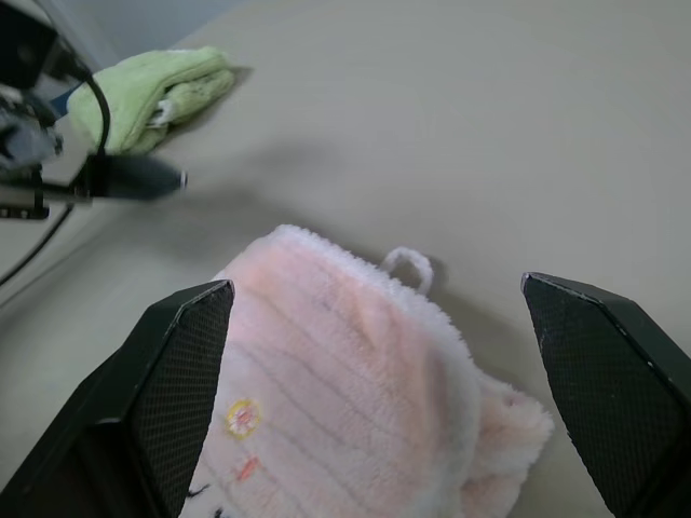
1. Is the towel near (347, 399) nearer to the point the photo was taken from than the spot at pixel (642, 475)? Write 1 for yes and 0 for no.
0
2. What distance is the spot at pixel (625, 342) from the camera at? (Unit: cm) Reply in plain English.
From the viewpoint of this photo, the spot at pixel (625, 342) is 6.6 cm away.
3. is the spot at pixel (173, 449) more distant from the lens than the spot at pixel (226, 289)
Write 1 for yes and 0 for no.
0
4. How far away does the spot at pixel (336, 343) sit from the point where this was shot? (Unit: cm) Reply in plain English.
The camera depth at the spot at pixel (336, 343) is 19.9 cm.
5. Let me know the depth of the spot at pixel (641, 419). (Unit: cm) Reply in plain English.
The spot at pixel (641, 419) sits 6.3 cm from the camera.
6. Where along the depth axis is the spot at pixel (500, 498), counting from the camera? (Unit: cm) Reply in plain English.
The spot at pixel (500, 498) appears at a camera distance of 14.2 cm.
7. How far off is the towel near (347, 399) from the spot at pixel (500, 498)? (Unit: cm) Reply in plain English.
A string stretched from the spot at pixel (500, 498) to the towel near (347, 399) would measure 6.7 cm.
8. If I drew a straight line from the spot at pixel (642, 475) to the spot at pixel (173, 449), how long would it be? (Unit: cm) Reply in plain English.
The vector from the spot at pixel (642, 475) to the spot at pixel (173, 449) has a length of 7.2 cm.
